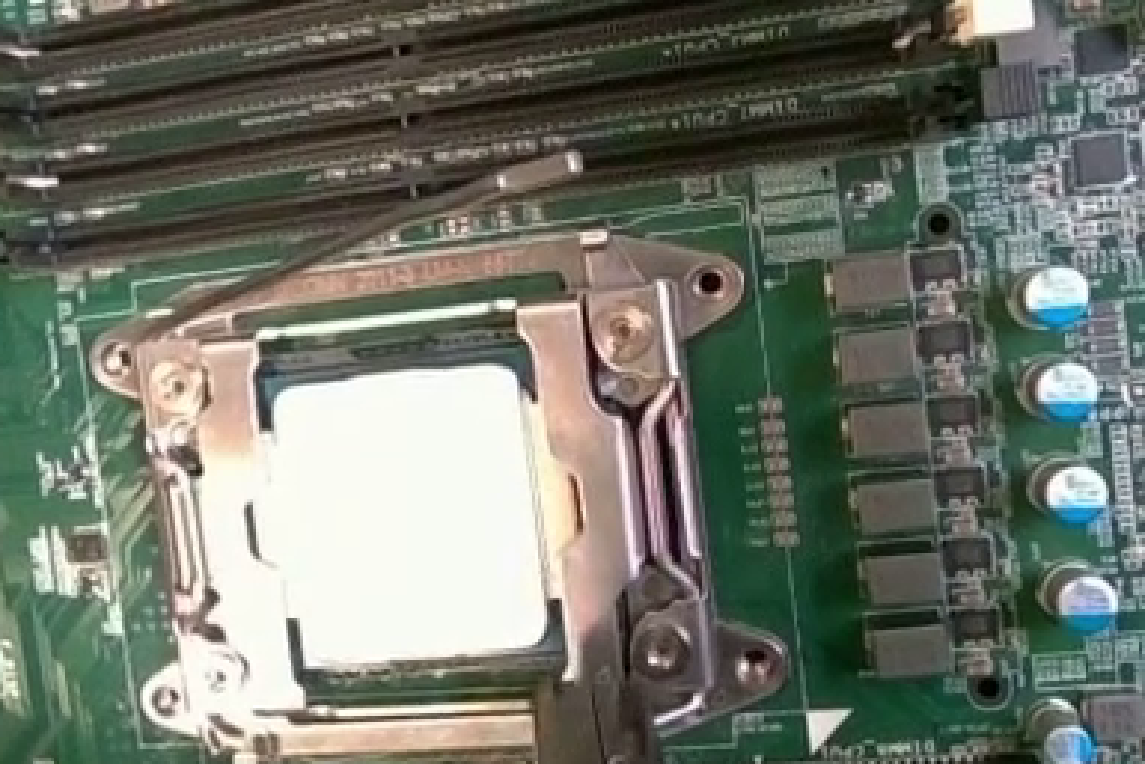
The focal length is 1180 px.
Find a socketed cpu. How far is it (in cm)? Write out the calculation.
Pixel: (408, 512)
Endpoints: (387, 373), (411, 660)
Size in pixels = √((411 - 387)² + (660 - 373)²) = 288 px
True size ≈ 4.3 cm
Depth = focal length × true size / size in pixels = 1180 × 4.3 / 288 = 17.6 cm
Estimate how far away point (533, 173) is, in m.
0.170
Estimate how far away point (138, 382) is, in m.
0.186
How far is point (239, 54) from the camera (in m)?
0.177
